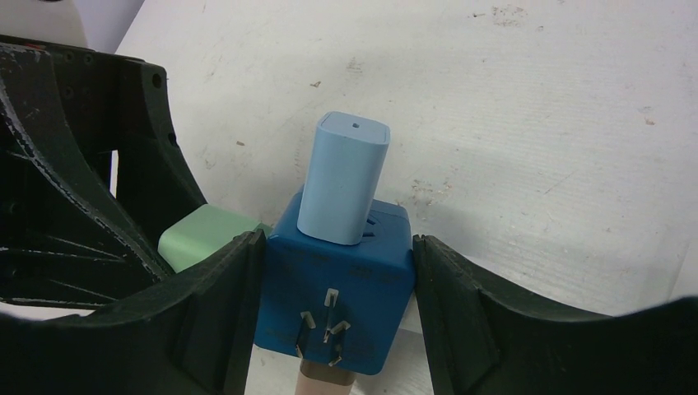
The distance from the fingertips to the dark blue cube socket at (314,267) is 19 millimetres.
